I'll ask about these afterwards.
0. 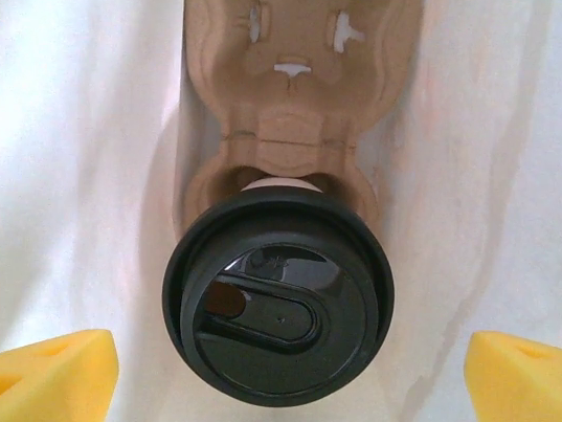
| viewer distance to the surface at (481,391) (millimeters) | 88 |
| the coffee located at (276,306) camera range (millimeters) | 142 |
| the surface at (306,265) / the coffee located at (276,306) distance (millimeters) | 18 |
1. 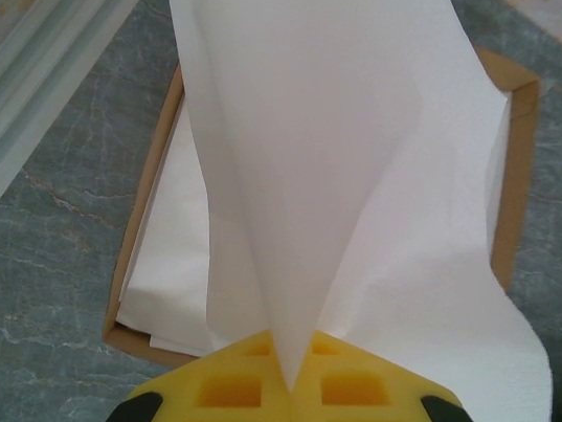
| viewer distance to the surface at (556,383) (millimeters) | 307 |
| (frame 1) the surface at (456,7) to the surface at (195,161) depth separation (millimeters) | 72 |
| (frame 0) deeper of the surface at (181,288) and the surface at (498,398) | surface at (181,288) |
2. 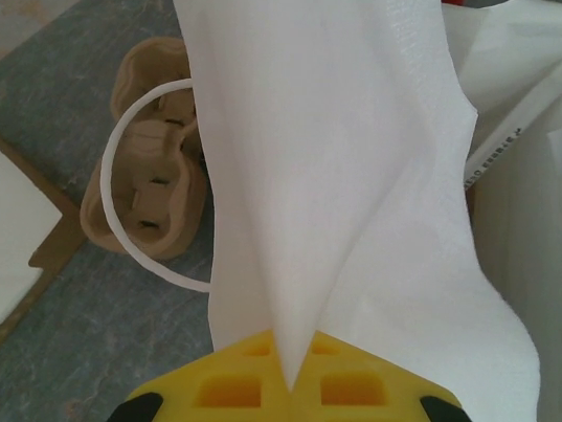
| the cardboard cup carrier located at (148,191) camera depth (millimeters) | 420 |
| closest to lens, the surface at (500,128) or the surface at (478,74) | surface at (478,74) |
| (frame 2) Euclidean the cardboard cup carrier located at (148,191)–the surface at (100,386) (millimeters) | 210 |
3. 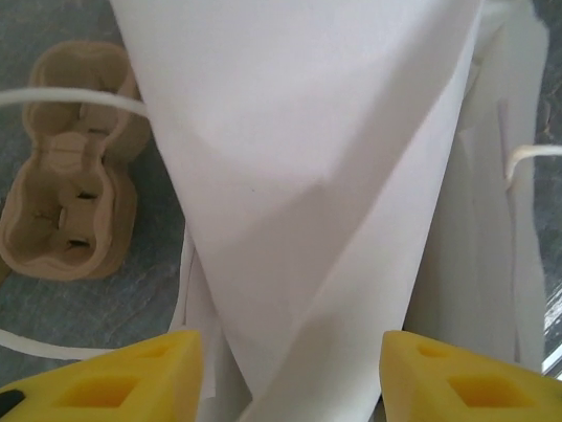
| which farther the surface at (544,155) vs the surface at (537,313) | surface at (544,155) |
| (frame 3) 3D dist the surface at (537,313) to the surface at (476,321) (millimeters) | 43 |
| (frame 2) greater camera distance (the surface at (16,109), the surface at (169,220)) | surface at (16,109) |
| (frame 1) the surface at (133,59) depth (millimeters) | 261 |
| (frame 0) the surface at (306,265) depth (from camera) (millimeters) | 136 |
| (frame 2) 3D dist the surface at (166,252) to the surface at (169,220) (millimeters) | 43 |
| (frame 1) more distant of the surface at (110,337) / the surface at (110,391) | surface at (110,391) |
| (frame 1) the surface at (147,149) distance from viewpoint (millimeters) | 260 |
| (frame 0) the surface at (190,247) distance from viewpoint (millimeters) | 145 |
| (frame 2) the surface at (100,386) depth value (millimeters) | 433 |
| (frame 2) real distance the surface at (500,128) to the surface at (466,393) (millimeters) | 163 |
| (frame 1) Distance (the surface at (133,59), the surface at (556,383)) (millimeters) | 379 |
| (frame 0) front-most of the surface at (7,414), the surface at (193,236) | surface at (7,414) |
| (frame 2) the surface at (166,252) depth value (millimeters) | 376 |
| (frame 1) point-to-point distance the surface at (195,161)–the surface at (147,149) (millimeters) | 48 |
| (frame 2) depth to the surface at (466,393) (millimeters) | 137 |
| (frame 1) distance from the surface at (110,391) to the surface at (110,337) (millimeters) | 73 |
